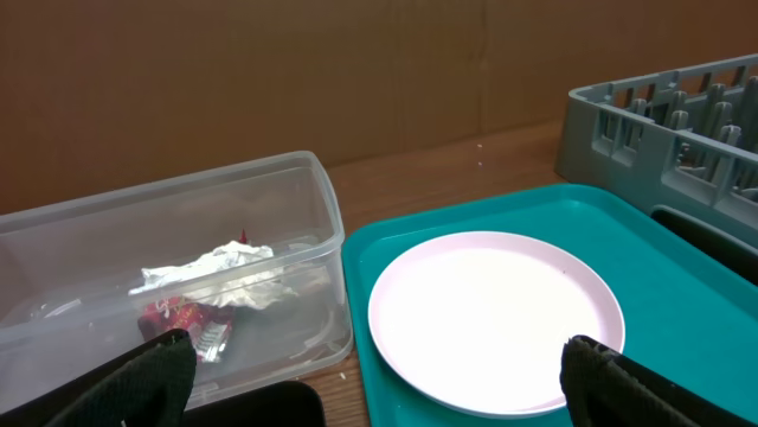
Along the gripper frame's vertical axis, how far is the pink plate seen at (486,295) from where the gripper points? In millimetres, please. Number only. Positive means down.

128

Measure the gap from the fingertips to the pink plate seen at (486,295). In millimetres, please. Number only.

242

